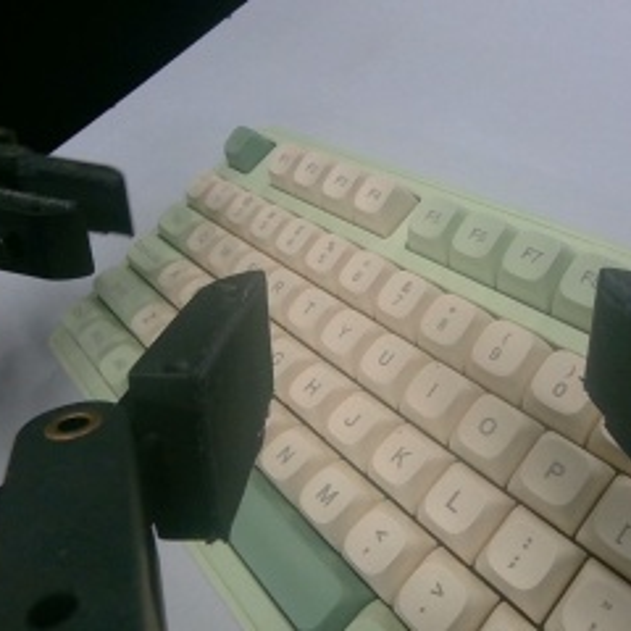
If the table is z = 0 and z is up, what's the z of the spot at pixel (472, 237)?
1.5 in
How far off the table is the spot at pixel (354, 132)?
0.0 in
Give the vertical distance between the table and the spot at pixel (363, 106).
0.0 in
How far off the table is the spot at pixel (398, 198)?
1.4 in
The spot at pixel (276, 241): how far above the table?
1.3 in
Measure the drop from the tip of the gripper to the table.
2.7 in
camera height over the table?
6.2 in
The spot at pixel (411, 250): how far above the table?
1.1 in
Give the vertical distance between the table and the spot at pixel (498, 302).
1.2 in
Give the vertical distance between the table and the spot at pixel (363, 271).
1.4 in
